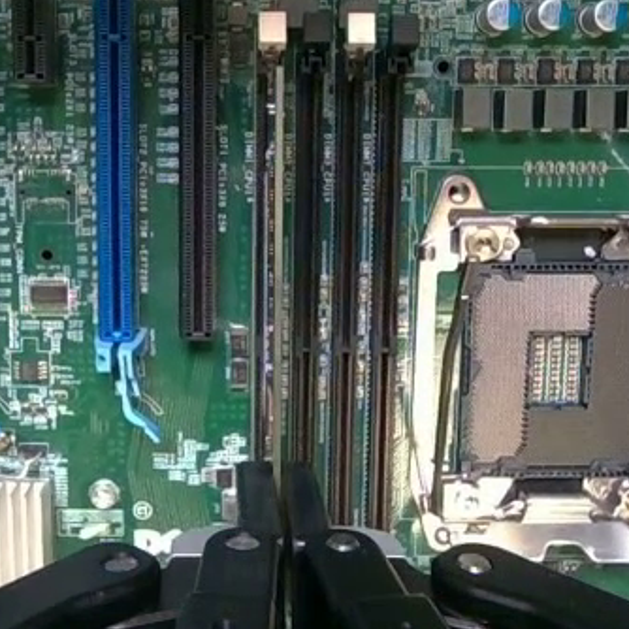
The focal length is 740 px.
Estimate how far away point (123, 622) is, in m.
0.09
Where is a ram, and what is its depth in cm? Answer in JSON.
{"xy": [275, 274], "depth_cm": 19.3}
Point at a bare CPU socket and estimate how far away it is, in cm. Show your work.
Location: (556, 370)
Endpoints: (554, 476), (559, 267)
Size in pixels = sqrt((559 - 554)**2 + (476 - 267)**2) = 209 px
Physical size ~ 5.7 cm
Depth = focal length * physical size / size in pixels = 740 * 5.7 / 209 = 20.2 cm
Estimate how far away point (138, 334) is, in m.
0.20
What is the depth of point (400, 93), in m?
0.19
